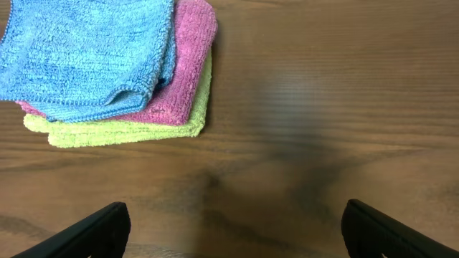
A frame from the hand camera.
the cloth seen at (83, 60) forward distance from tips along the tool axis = 0.109 m
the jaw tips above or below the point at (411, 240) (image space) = Above
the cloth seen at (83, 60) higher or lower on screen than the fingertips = Higher
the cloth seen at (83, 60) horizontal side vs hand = Left
